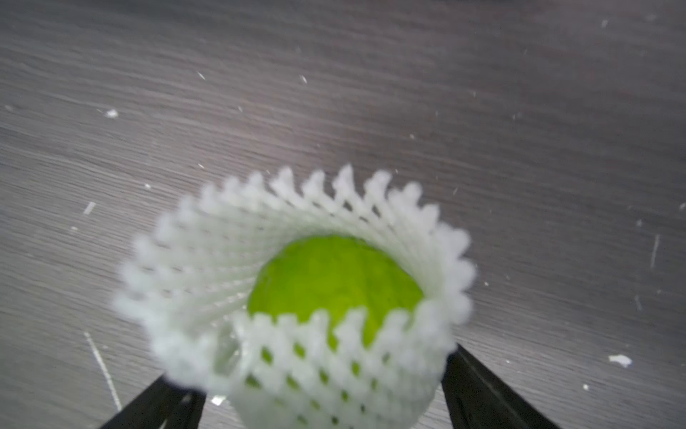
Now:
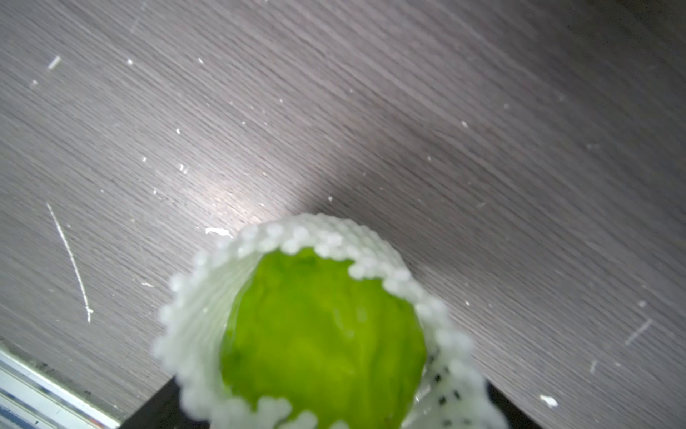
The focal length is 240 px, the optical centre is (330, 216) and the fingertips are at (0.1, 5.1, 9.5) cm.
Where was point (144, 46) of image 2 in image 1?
[157, 171]
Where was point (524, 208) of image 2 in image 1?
[491, 181]
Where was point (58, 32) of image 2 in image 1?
[92, 184]
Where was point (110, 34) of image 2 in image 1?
[130, 172]
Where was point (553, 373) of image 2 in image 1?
[605, 325]
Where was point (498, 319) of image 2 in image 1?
[521, 288]
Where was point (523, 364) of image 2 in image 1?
[572, 327]
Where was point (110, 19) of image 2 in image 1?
[129, 161]
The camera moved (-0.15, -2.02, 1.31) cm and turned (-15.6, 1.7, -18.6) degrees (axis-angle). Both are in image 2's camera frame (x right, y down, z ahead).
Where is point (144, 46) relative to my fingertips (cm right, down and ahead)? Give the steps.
In image 1: (157, 171)
Lens distortion: small
Corrected for the turn = (157, 171) rotated by (15.6, -1.7, 18.6) degrees = (161, 31)
Disparity in x = 161 - 144 = 17 px
Pixels from centre = 161 - 330 = -169 px
Depth = (focal length × move right - pixels from centre × move ahead) / disparity = (240 × (-0.15) - (-169) × 1.31) / 17 = (-36 - (-221.39)) / 17 = 185.39 / 17 = 10.9 cm
Right of the camera ≈ -8.4 cm
Down from the camera ≈ -7.2 cm
Offset = (right, down, depth) - fingertips = (-8.4, -7.2, 10.9) - (0.1, 5.1, 9.5) = (-8.5, -12.3, 1.4) cm
Would closing now pinch that exact spot? no
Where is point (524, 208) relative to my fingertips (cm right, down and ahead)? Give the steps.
In image 1: (491, 181)
Lens distortion: small
Corrected for the turn = (491, 181) rotated by (15.6, -1.7, 18.6) degrees = (502, 168)
Disparity in y = 168 - 208 = -40 px
Pixels from centre = 168 - 216 = -48 px
Depth = (focal length × move down - pixels from centre × move ahead) / disparity = (240 × (-2.02) - (-48) × 1.31) / (-40) = (-484.8 - (-62.88)) / (-40) = -421.92 / (-40) = 10.5 cm
Right of the camera = (x - centre x) × depth / focal length = (524 - 330) × 10.5 / 240 = 8.5 cm
Down from the camera = (y - centre y) × depth / focal length = (208 - 216) × 10.5 / 240 = -0.3 cm
Offset = (right, down, depth) - fingertips = (8.5, -0.3, 10.5) - (0.1, 5.1, 9.5) = (8.4, -5.4, 1.0) cm
Would closing now pinch that exact spot? no
